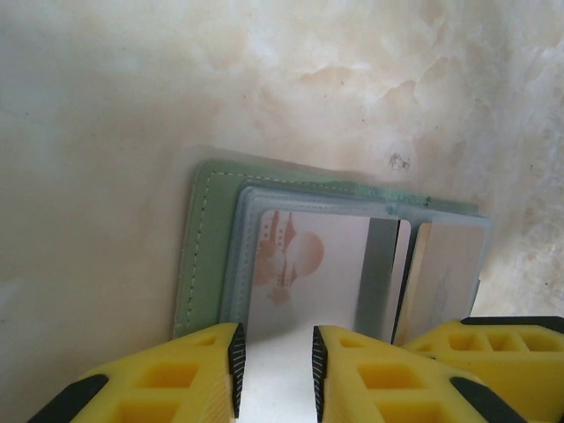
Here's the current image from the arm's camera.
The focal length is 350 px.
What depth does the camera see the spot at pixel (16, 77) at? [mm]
Looks like 62 mm.
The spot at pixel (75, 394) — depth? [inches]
Somewhere near 2.2 in.
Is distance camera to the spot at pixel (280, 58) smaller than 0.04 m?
nope
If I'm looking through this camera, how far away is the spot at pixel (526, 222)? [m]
Its depth is about 0.244 m.
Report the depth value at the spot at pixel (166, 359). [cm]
Close to 7.0 cm.
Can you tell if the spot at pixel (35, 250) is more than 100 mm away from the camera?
nope
